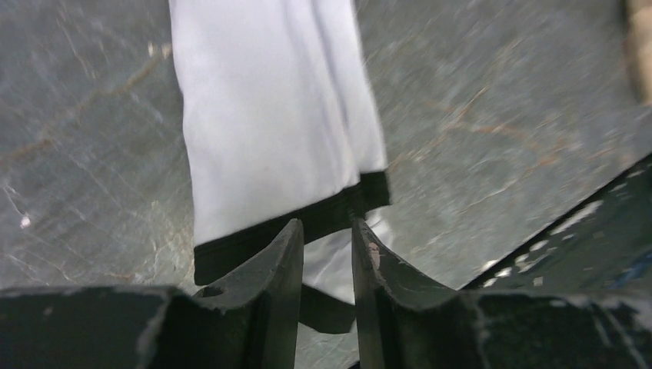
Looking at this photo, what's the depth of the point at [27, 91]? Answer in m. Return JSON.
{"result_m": 0.162}
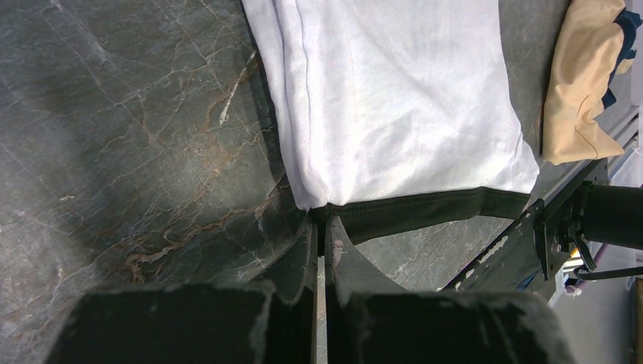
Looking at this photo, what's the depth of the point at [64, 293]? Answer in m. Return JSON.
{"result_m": 0.100}
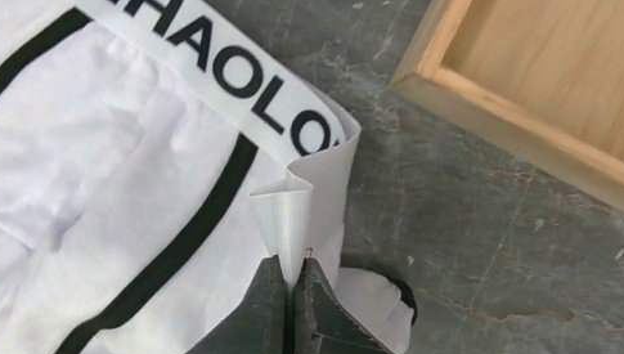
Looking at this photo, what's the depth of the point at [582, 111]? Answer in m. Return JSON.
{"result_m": 0.237}
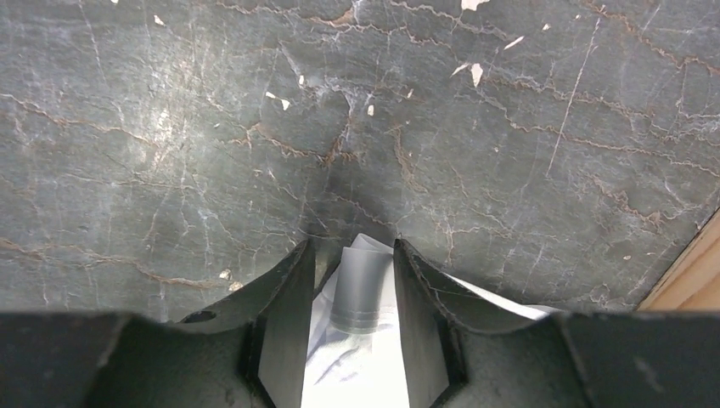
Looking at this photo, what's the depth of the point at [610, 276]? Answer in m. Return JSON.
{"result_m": 0.182}
